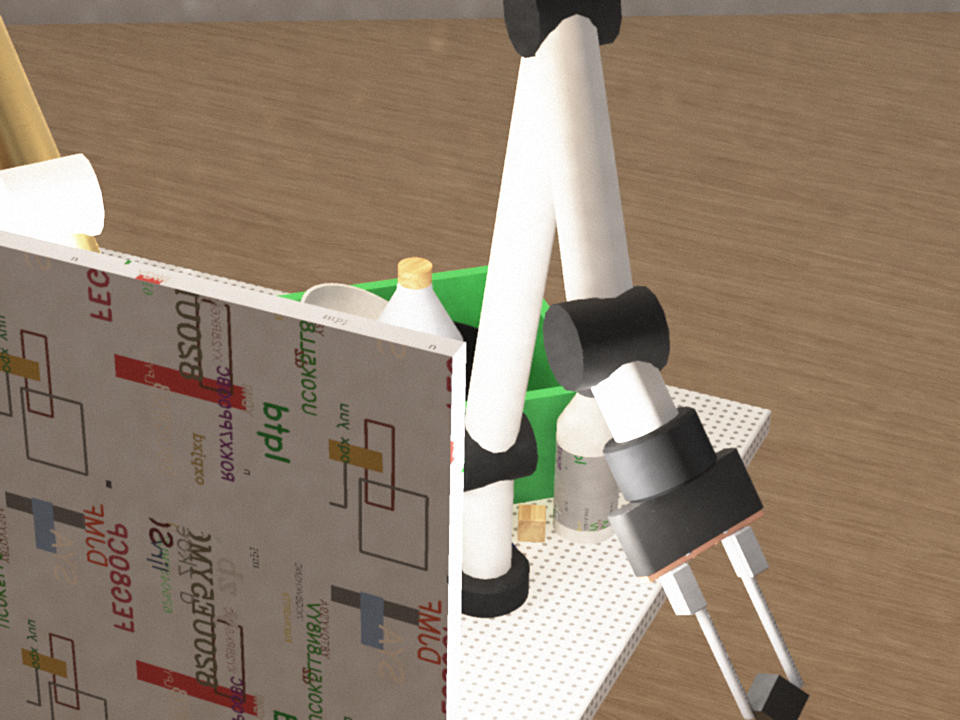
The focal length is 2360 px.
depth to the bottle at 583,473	2.2 m
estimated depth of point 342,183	4.7 m
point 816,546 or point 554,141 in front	Point 554,141
